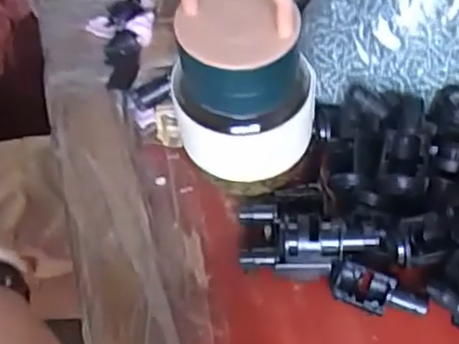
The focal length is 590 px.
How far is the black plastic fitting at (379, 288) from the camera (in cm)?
32.4
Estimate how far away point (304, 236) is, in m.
0.310
